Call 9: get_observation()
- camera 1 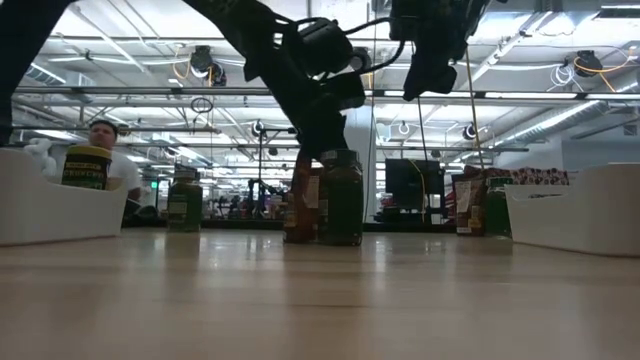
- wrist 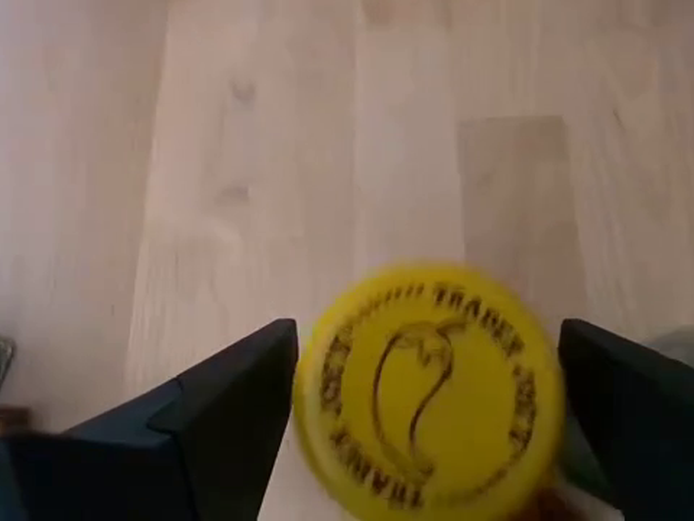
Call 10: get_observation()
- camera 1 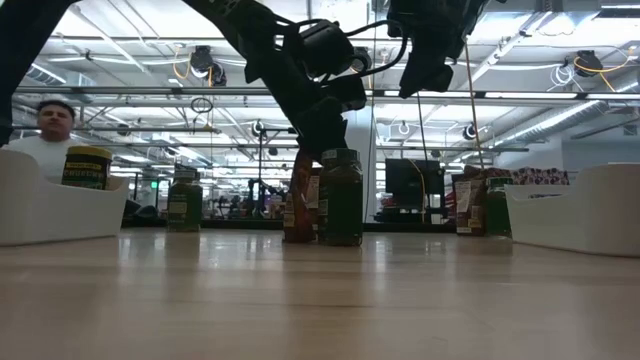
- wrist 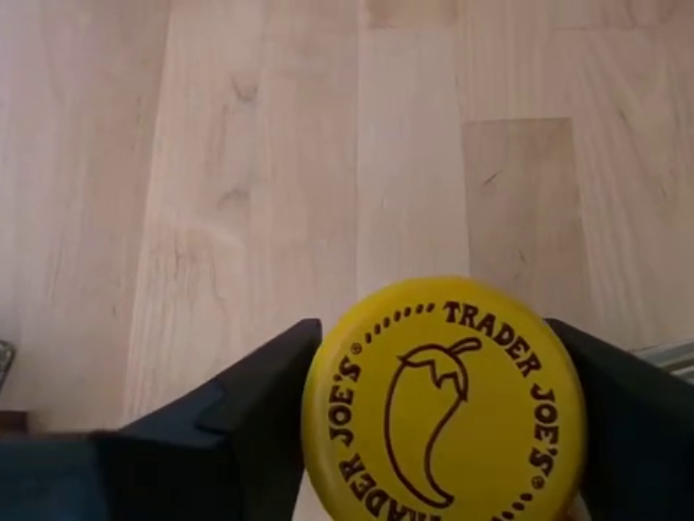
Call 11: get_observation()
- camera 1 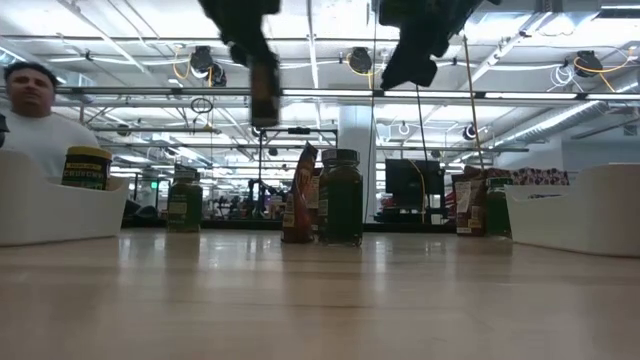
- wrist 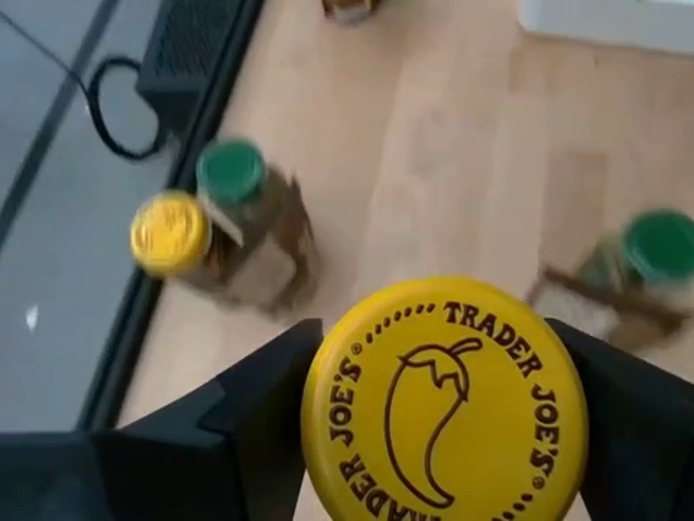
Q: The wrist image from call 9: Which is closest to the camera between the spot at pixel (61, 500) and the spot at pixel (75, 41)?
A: It looks like the spot at pixel (61, 500) is nearer.
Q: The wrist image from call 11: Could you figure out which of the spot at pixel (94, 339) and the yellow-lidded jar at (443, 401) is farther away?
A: It's the spot at pixel (94, 339).
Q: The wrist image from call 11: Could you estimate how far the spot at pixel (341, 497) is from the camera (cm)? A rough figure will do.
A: That's 7 cm.
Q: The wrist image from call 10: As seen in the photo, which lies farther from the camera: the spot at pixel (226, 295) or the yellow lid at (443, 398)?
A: That would be the spot at pixel (226, 295).
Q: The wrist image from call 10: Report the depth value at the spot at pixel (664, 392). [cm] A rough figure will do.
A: Its depth is about 6 cm.
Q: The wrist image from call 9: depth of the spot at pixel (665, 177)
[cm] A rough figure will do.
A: Roughly 19 cm from the viewpoint.
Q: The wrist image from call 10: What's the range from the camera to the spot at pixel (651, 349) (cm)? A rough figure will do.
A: 16 cm from the camera.
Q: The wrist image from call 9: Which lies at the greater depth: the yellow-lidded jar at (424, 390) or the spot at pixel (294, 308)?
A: The spot at pixel (294, 308) is further.
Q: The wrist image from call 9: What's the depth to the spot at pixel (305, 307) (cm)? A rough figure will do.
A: 20 cm, roughly.
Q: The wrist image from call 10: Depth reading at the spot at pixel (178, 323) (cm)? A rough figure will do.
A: 20 cm.
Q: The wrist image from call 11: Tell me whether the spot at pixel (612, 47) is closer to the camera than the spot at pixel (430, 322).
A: No
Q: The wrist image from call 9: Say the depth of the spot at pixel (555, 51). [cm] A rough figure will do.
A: Somewhere near 21 cm.
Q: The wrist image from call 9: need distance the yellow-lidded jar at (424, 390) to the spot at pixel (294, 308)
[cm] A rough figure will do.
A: About 12 cm.
